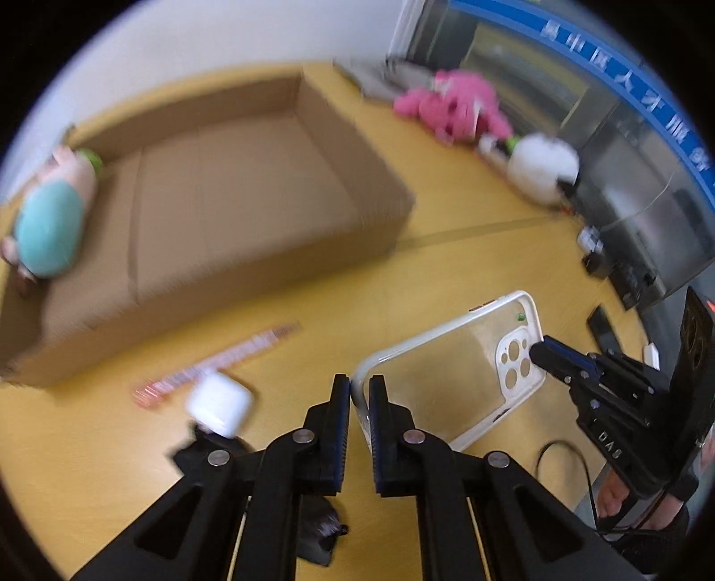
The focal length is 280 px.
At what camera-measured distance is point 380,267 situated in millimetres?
270

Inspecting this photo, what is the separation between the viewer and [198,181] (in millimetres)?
269

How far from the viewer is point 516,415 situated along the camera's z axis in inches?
9.12

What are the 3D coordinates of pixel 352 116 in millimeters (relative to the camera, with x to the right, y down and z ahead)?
(-16, -347, 410)

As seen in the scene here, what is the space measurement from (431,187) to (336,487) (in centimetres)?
37.8

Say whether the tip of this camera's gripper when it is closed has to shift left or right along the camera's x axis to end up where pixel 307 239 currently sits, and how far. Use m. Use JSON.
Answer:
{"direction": "left", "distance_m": 0.037}

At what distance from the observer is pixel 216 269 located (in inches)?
6.15

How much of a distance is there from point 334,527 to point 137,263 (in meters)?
0.303

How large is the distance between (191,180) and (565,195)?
0.570m

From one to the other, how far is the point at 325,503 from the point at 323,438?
5.58 inches

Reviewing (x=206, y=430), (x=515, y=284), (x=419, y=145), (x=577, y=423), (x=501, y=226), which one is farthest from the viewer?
(x=419, y=145)

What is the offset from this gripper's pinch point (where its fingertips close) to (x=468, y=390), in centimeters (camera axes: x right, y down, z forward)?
(6.5, 1.6, 1.9)

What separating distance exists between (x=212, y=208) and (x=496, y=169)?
1.591 feet

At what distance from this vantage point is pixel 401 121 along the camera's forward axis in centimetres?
43.9

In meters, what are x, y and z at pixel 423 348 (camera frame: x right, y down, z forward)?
(0.036, 0.023, 0.151)

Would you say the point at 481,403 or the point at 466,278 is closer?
the point at 481,403

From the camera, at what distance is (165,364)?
7.28 inches

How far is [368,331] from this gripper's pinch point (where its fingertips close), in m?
0.110

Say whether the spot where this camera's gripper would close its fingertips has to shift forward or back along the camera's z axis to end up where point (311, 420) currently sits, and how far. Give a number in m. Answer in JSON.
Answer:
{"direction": "back", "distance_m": 0.043}

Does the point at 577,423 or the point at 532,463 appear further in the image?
the point at 532,463

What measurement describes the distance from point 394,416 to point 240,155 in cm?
36.6

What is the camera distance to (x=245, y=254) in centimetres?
16.1

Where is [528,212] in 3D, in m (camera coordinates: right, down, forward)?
(0.295, -0.167, 0.394)

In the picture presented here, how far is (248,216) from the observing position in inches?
10.24

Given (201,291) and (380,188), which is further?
(380,188)

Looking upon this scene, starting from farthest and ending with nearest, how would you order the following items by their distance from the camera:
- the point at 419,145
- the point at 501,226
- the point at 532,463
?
the point at 419,145 > the point at 501,226 > the point at 532,463

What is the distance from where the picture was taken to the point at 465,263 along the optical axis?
0.300 meters
